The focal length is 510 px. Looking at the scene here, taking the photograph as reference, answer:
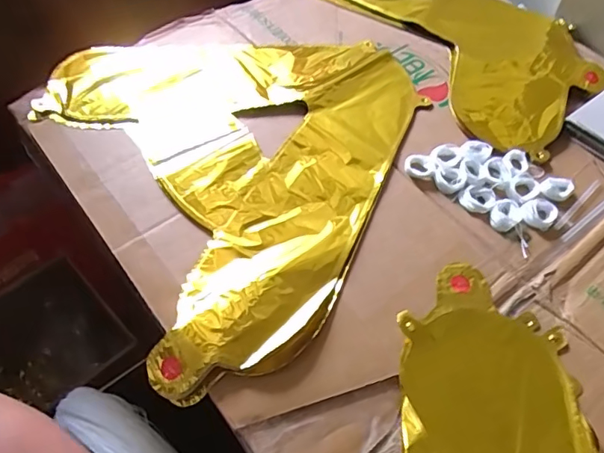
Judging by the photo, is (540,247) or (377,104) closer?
(540,247)

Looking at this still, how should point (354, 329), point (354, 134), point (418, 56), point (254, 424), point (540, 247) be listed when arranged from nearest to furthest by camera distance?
1. point (254, 424)
2. point (354, 329)
3. point (540, 247)
4. point (354, 134)
5. point (418, 56)

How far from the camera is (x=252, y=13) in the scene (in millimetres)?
641

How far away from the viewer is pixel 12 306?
3.059 ft

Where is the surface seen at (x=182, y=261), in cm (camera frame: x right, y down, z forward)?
(-9.9, 2.9, 43.0)

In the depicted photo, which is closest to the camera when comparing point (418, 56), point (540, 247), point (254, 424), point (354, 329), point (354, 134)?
point (254, 424)

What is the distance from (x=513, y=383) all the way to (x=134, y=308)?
864mm

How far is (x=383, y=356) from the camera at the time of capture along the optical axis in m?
0.38

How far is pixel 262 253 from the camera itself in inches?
16.50

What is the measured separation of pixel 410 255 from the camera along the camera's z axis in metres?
0.43

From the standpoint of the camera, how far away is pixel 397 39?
2.028 feet

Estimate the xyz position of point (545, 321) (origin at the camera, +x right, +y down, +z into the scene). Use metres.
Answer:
(0.190, 0.075, 0.398)

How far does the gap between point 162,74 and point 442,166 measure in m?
0.32

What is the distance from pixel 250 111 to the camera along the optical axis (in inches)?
20.85

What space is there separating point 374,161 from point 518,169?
0.14 m

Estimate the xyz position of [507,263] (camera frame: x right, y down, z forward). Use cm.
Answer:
(17.4, 3.1, 43.0)

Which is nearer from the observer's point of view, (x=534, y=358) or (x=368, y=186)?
(x=534, y=358)

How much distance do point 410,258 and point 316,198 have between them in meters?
0.10

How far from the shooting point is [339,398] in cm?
36.5

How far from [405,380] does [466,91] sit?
33.2 centimetres

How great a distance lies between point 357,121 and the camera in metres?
0.51

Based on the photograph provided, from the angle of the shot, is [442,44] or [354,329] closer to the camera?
[354,329]
